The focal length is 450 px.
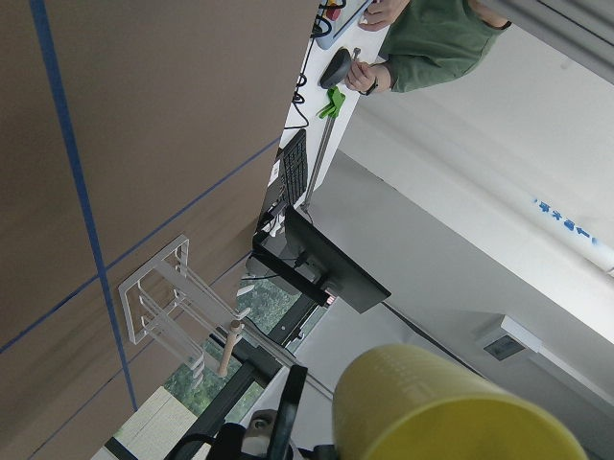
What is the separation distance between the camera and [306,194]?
5.755 feet

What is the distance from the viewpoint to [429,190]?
8.040ft

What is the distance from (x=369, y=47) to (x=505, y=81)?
4.879ft

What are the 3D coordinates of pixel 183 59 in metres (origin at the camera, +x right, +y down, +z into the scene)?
(-0.125, -0.175, 0.452)

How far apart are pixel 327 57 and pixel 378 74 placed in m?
0.390

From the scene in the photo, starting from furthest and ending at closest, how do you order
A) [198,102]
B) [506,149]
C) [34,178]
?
[506,149]
[198,102]
[34,178]

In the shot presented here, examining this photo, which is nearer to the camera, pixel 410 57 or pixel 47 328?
pixel 47 328

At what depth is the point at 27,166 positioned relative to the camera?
1.211ft

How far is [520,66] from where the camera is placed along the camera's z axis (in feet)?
7.611

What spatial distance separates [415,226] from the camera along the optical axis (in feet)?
8.121

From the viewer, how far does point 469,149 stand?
107.11 inches

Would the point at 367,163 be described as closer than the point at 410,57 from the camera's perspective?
No

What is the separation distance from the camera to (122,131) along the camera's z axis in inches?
17.43

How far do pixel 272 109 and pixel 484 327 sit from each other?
2.371m

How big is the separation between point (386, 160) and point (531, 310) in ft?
3.660

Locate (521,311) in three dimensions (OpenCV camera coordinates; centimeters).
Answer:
(116.0, 43.1, 241.8)

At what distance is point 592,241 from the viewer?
2319mm

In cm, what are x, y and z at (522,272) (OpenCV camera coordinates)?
(110.6, 20.7, 229.6)

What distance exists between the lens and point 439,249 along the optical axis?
97.52 inches

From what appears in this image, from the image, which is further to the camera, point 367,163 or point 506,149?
point 506,149

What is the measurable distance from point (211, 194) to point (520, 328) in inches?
90.19

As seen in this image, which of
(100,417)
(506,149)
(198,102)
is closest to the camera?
(198,102)

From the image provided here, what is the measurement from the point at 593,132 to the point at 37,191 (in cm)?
262.1
